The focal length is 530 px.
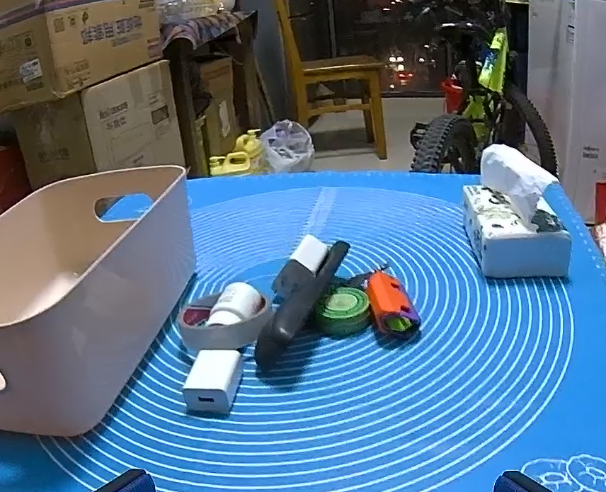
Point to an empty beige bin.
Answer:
[51, 296]

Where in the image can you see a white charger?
(212, 382)

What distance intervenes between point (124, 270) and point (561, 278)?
16.07 inches

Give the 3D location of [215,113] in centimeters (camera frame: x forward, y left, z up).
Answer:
(183.2, 30.8, 47.7)

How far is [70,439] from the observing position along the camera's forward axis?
36.2 cm

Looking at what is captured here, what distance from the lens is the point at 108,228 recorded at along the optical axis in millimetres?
591

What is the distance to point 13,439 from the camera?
0.367 meters

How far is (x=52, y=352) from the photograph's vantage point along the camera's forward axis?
1.050 ft

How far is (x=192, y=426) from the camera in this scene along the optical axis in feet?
1.193

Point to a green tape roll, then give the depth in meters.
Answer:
(342, 311), 0.442 meters

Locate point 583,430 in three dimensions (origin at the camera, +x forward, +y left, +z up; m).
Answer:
(0.312, -0.195, -0.120)

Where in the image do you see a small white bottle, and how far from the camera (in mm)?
[235, 304], 445 mm

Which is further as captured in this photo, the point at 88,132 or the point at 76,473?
the point at 88,132

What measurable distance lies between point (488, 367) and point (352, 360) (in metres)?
0.108

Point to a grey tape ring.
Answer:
[212, 336]

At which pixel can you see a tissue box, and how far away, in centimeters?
(518, 225), 48.5 centimeters

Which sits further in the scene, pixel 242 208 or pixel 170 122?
pixel 170 122

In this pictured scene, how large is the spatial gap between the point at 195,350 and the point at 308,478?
16.3 cm

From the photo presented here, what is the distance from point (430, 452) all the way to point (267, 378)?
144mm

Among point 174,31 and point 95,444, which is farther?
point 174,31

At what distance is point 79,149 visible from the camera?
116.5 centimetres

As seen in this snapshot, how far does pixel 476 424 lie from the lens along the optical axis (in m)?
0.333

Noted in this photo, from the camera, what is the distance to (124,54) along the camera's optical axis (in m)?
1.227
